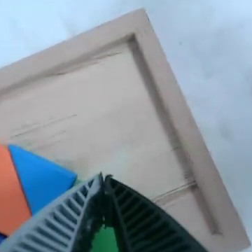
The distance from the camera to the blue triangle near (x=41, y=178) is 142 mm.
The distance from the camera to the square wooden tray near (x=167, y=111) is 152 mm.
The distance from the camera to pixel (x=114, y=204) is 108 mm.
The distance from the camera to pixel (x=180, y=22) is 157 mm.
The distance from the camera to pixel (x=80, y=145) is 150 mm.
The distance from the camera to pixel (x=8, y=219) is 140 mm.
